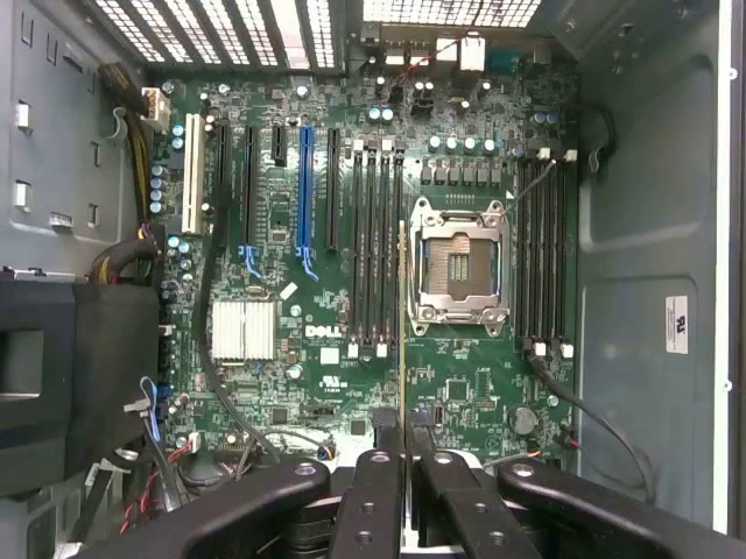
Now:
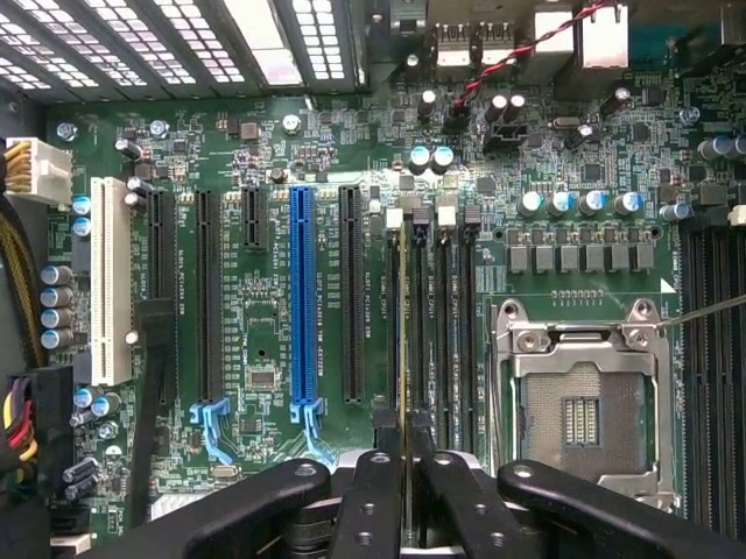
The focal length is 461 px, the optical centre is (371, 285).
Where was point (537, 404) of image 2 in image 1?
[434, 256]
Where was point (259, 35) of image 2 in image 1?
[289, 39]
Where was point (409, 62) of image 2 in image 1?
[370, 60]
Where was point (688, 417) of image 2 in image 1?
[518, 267]
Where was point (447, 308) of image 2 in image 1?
[386, 200]
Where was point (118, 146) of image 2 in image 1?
[202, 97]
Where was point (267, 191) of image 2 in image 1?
[286, 129]
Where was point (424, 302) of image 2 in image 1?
[373, 196]
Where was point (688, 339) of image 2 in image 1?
[519, 224]
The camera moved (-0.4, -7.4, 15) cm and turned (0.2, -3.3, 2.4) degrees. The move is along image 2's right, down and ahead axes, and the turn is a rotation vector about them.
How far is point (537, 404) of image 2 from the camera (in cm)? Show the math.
Same point in image 1: (434, 256)
Lens distortion: small
Without the rotation = (434, 256) rotated by (-0.2, 3.3, -2.4) degrees = (460, 254)
Parallax in y = 254 - 404 = -150 px
Pixels from centre = 254 - 285 = -31 px
Depth = (focal length * move down - pixels from centre * move ahead) / parallax = (461 * (-7.4) - (-31) * 15) / (-150) = (-3411.4 - (-465)) / (-150) = -2946.4 / (-150) = 19.6 cm
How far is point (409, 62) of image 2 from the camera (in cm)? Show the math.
Same point in image 1: (370, 60)
Lens distortion: small
Without the rotation = (370, 60) rotated by (-0.2, 3.3, -2.4) degrees = (387, 61)
Parallax in x = 387 - 409 = -22 px
Pixels from centre = 387 - 371 = 16 px
Depth = (focal length * move right - pixels from centre * move ahead) / parallax = (461 * (-0.4) - 16 * 15) / (-22) = (-184.4 - 240) / (-22) = -424.4 / (-22) = 19.3 cm
